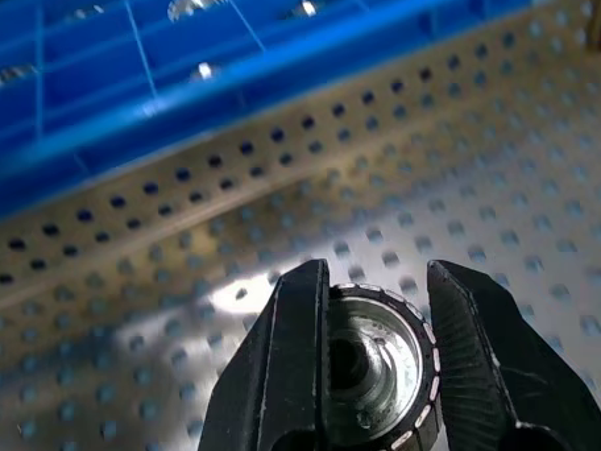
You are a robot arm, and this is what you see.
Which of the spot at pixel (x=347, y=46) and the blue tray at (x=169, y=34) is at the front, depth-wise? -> the spot at pixel (x=347, y=46)
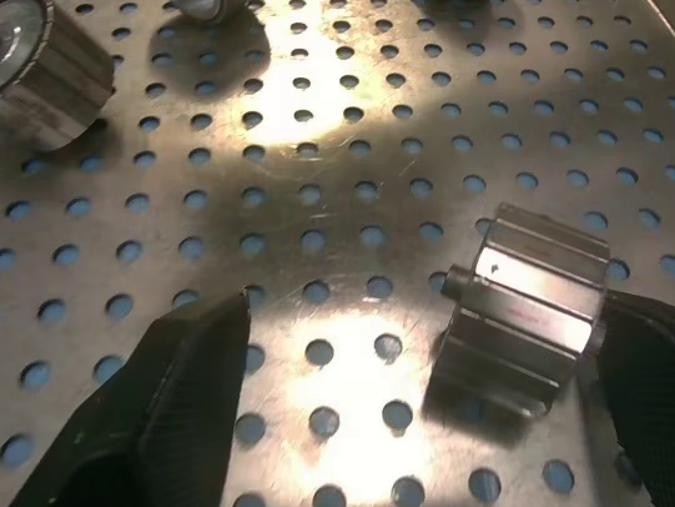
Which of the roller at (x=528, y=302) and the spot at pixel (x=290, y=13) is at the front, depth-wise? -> the roller at (x=528, y=302)
